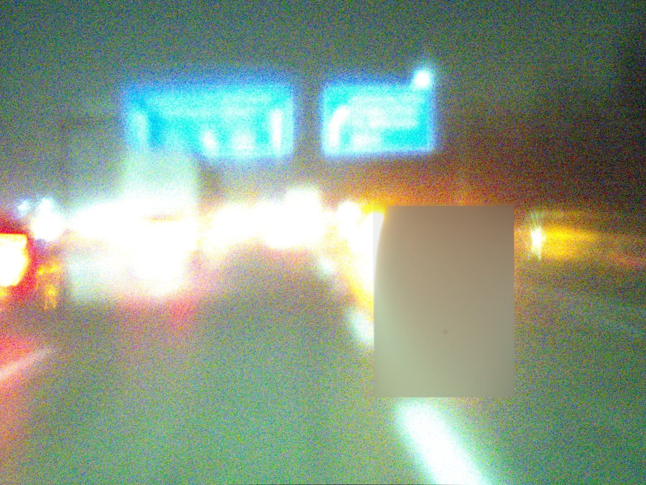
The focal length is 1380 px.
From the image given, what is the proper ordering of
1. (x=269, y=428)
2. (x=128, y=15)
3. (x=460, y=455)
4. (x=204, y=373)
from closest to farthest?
(x=460, y=455) → (x=269, y=428) → (x=204, y=373) → (x=128, y=15)

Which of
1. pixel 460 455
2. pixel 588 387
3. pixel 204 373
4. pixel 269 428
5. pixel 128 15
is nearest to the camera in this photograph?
pixel 460 455

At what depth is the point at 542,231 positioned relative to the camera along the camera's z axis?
158ft

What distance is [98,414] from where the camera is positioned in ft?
36.3

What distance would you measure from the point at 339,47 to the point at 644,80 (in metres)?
46.3

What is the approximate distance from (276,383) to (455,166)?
65.3 metres

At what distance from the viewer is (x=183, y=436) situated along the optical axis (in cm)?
974

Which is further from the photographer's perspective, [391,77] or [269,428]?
[391,77]

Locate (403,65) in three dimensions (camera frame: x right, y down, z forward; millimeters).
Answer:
(4470, -9822, 77174)

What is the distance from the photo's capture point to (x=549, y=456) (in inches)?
358

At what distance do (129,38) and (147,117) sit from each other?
4.46 metres

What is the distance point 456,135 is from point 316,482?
69.9 meters

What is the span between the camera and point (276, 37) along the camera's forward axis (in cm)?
7690

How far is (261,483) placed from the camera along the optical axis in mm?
8102

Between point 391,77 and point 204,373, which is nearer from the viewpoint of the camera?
point 204,373

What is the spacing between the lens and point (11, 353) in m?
15.7

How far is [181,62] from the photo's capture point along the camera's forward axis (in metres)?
77.0

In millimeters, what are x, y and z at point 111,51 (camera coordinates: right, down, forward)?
(-11684, -10503, 76509)

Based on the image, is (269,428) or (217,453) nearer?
(217,453)

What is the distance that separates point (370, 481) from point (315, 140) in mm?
69419

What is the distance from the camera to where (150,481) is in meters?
8.12

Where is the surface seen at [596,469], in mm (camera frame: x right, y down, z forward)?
(1732, 1428, 8767)

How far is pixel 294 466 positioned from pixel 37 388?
4.30 meters
